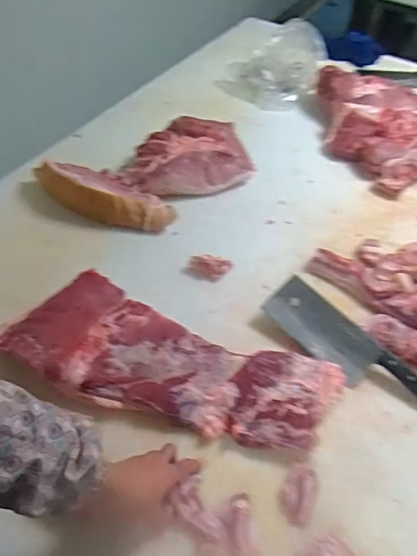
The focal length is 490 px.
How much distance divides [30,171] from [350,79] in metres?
0.971

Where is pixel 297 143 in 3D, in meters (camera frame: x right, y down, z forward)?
(0.260, -0.393, 1.462)

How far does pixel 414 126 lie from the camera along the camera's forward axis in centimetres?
139.5

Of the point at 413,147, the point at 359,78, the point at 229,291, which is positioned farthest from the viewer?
the point at 359,78

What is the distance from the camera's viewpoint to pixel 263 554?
2.256ft

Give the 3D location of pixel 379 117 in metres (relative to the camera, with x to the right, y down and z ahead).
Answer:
(0.474, -0.443, 1.385)

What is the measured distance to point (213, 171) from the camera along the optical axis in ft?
4.019

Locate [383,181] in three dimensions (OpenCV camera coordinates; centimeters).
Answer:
(45.1, -24.8, 128.4)

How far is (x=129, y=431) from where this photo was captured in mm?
827

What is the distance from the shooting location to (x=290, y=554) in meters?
0.682

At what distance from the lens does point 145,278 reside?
1060 mm

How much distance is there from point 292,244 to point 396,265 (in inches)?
9.12

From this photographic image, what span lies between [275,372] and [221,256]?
361 millimetres

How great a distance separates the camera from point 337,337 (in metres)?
0.934

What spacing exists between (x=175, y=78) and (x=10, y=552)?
1444 mm

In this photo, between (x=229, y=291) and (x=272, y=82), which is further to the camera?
(x=272, y=82)

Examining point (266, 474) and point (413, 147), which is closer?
point (266, 474)

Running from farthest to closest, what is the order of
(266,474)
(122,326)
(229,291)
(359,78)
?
(359,78)
(229,291)
(122,326)
(266,474)

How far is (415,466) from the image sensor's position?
80.7 cm

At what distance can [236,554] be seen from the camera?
690 millimetres

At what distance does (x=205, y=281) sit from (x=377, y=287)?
35.6cm

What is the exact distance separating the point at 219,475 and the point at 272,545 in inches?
4.92
